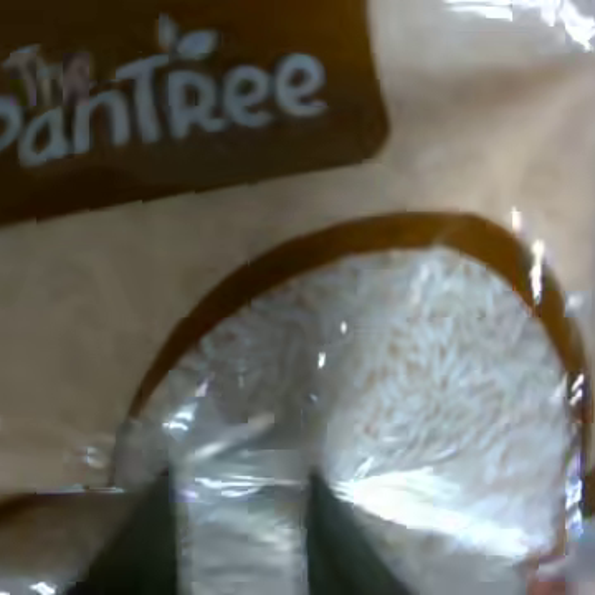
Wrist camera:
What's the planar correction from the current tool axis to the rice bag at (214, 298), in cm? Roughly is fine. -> Left by 1 cm, up by 3 cm
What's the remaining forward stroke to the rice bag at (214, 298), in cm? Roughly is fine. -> About 2 cm
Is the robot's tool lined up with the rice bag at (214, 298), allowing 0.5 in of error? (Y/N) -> N
